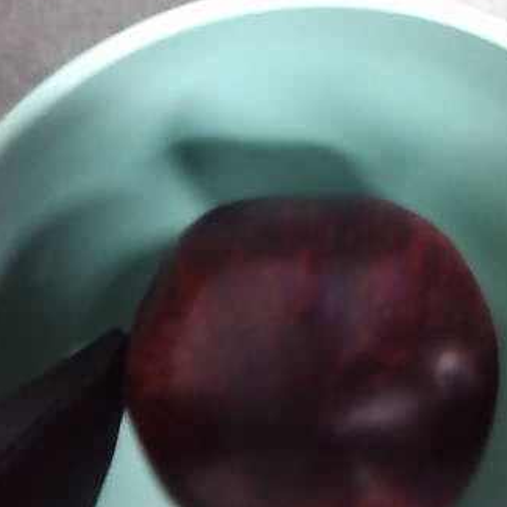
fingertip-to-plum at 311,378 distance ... 3.0cm
